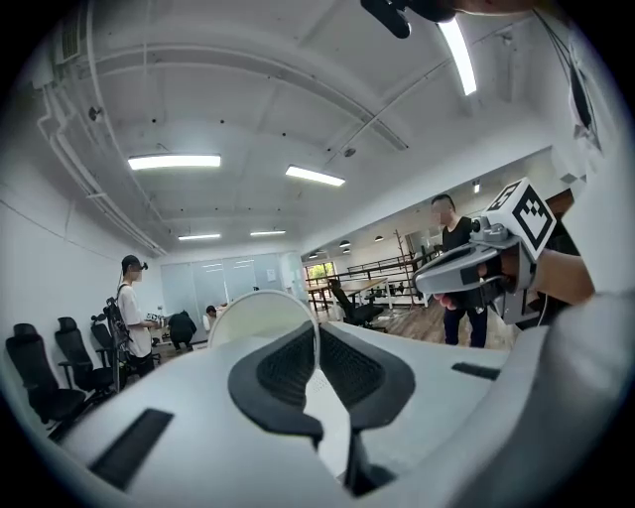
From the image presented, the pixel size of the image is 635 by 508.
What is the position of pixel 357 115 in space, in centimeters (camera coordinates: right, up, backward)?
(64.0, 211.3, -180.2)

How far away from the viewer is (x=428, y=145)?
2.21m

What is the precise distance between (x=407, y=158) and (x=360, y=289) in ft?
9.69

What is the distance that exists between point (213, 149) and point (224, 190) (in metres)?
1.34

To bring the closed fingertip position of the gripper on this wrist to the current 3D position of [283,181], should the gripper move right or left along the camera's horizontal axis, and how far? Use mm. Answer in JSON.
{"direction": "left", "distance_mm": 841}

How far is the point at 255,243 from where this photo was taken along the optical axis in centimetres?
535.3

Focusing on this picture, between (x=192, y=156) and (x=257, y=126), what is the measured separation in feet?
3.88

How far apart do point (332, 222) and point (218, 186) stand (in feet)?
11.13

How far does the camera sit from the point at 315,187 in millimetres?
4092

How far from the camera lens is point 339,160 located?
304.5cm

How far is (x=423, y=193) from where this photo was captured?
101.37 inches

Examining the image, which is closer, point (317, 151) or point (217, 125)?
point (217, 125)

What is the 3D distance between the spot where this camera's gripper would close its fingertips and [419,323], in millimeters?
2872

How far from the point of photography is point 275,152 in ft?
8.28

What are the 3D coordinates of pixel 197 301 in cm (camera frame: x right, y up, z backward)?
(-375.7, -158.0, -389.4)

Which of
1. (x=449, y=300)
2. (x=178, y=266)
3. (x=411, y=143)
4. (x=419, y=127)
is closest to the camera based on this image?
(x=449, y=300)

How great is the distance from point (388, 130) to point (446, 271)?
311.5 centimetres

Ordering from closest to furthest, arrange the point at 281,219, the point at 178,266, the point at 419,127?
the point at 419,127
the point at 178,266
the point at 281,219

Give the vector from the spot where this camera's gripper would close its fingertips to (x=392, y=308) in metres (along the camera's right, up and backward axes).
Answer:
(1.762, -1.269, -3.038)

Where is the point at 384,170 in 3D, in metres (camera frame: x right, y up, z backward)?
(1.614, 1.934, -3.117)

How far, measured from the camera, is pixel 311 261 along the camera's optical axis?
5903 millimetres

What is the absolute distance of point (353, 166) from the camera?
332.7 cm

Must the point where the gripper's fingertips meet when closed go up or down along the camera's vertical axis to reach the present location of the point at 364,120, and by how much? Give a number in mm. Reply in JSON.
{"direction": "up", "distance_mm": 2211}

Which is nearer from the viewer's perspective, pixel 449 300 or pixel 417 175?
pixel 449 300

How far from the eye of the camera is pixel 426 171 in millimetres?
2406

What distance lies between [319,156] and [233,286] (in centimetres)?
467.2

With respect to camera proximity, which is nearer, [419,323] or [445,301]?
[445,301]
